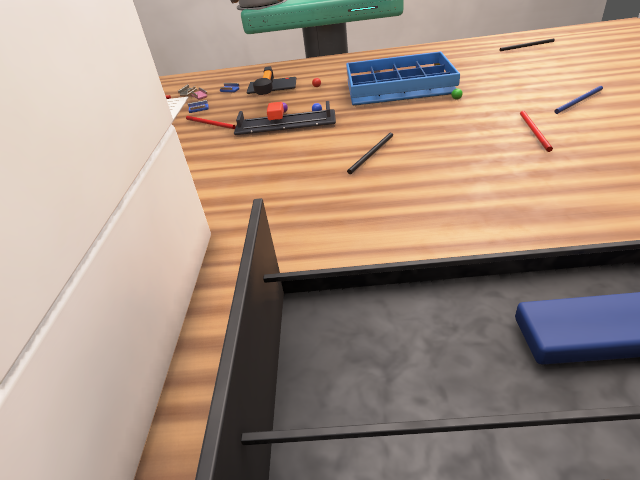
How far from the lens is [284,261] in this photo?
57.5 cm

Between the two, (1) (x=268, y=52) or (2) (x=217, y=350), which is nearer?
(2) (x=217, y=350)

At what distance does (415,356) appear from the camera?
413mm

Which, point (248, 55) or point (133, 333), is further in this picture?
point (248, 55)

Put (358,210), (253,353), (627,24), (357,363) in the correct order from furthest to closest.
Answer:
(627,24) > (358,210) > (357,363) > (253,353)

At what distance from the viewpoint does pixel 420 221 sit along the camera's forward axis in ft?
2.000

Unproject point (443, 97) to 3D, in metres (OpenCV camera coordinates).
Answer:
(0.277, -0.320, 0.958)

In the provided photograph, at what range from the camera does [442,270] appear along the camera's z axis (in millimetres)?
479

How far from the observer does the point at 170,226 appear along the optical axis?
489 mm

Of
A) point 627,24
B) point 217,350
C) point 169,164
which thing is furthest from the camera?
point 627,24

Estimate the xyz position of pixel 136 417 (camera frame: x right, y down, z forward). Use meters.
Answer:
(-0.162, 0.157, 0.377)

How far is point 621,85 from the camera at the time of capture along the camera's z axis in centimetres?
89.8

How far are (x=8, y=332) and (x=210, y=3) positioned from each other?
3.048m

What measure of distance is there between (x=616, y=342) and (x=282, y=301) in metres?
0.322

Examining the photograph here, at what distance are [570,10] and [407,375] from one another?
131.43 inches

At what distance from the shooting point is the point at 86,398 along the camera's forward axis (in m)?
0.311

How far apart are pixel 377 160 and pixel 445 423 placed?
0.563 meters

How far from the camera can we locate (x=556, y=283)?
1.526 feet

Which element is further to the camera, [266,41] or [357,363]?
[266,41]

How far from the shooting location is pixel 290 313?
0.476 metres

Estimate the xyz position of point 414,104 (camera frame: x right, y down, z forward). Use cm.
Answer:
(20.9, -30.0, 94.5)

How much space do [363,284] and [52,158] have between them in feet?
1.064

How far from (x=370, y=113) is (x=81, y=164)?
2.315 ft
